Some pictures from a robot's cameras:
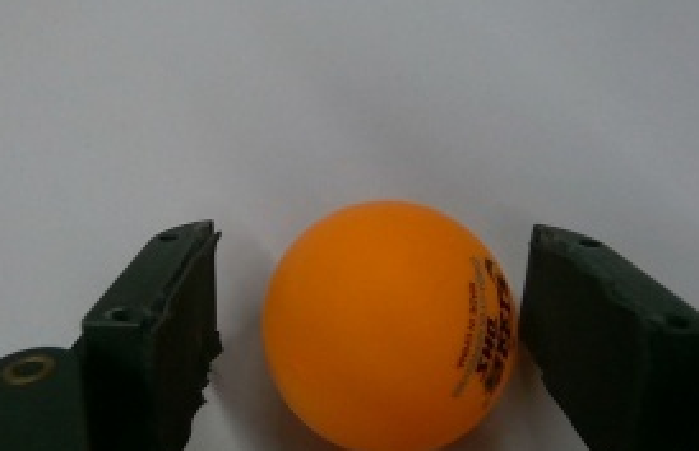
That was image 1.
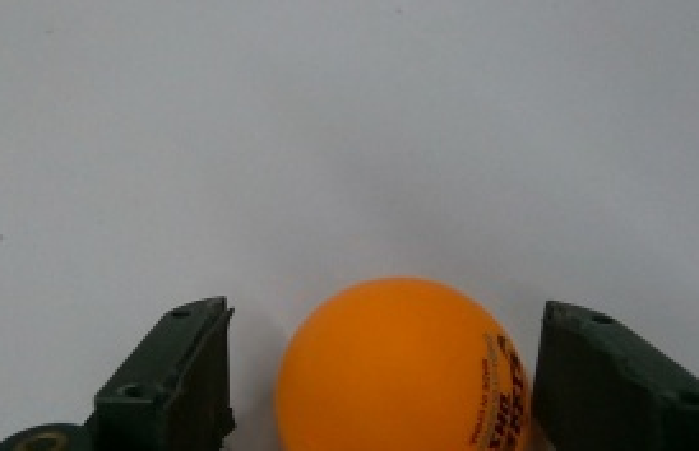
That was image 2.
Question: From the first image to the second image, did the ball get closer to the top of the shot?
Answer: no

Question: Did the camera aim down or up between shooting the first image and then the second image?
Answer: up

